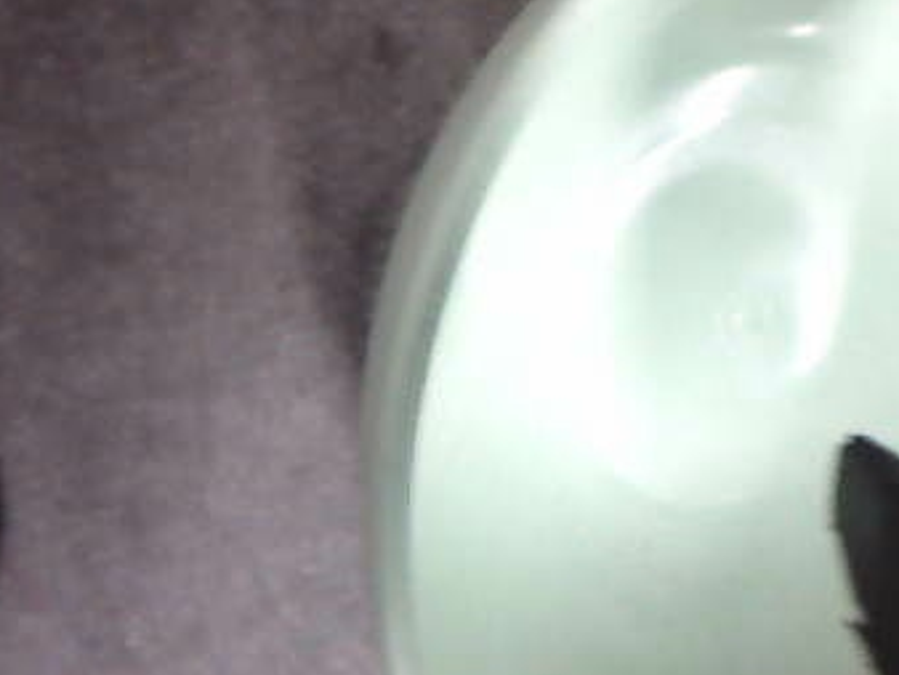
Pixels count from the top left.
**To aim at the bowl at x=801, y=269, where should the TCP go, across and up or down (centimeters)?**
5.2cm to the right, then 0.1cm up

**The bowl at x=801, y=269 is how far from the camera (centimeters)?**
17.0cm

